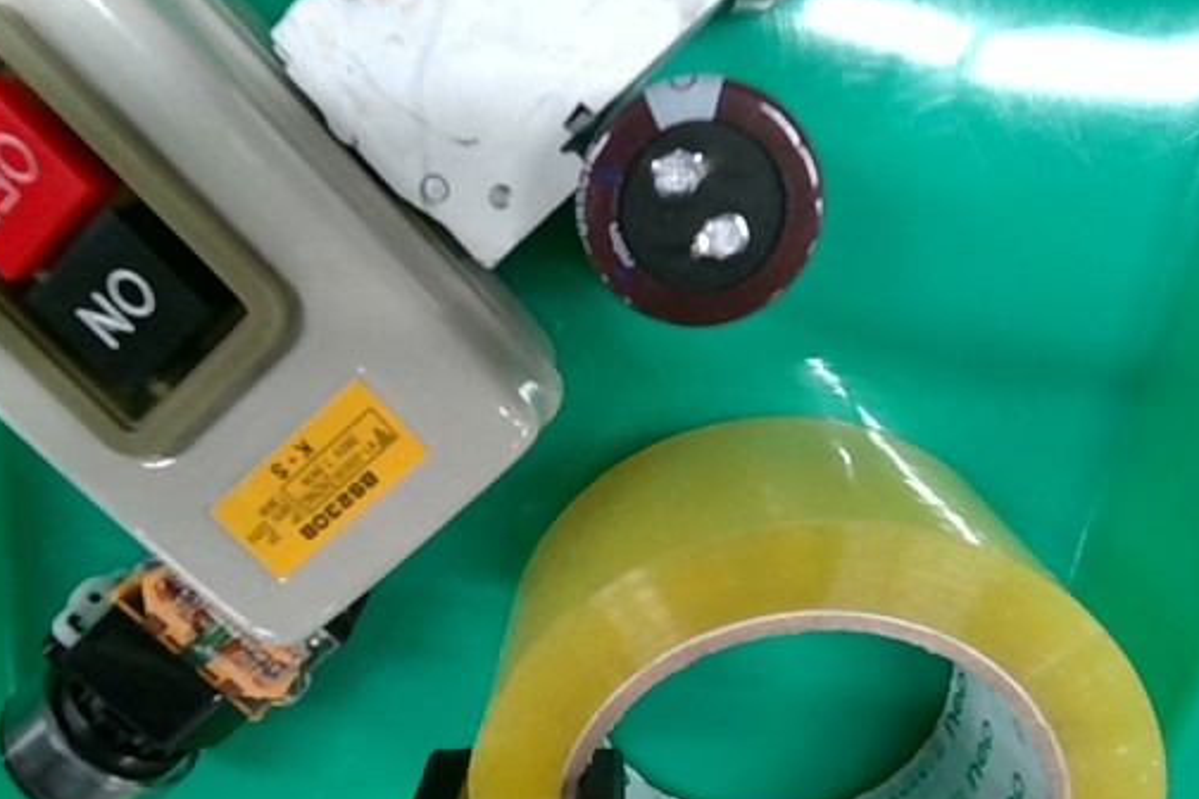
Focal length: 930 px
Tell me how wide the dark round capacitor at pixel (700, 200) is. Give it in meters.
I'd put it at 0.029 m.
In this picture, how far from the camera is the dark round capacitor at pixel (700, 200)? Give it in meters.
Somewhere near 0.112 m.
